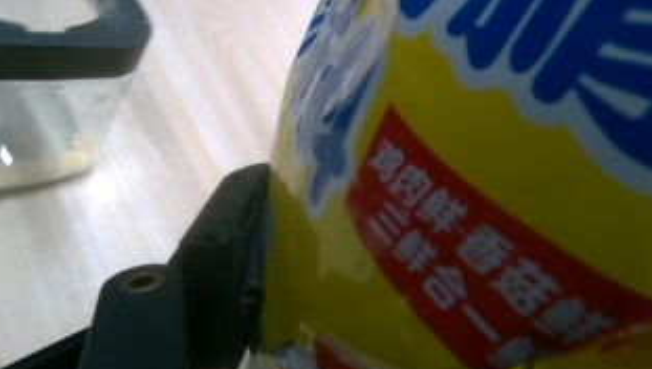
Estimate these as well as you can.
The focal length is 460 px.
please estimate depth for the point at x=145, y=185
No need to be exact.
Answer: 22 centimetres.
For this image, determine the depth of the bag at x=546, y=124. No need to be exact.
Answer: 5 centimetres.
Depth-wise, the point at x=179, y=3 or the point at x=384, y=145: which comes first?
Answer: The point at x=384, y=145.
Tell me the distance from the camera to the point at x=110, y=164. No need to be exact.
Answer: 21 centimetres.
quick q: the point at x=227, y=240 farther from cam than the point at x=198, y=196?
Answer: No.
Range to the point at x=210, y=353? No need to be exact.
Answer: 9 centimetres.
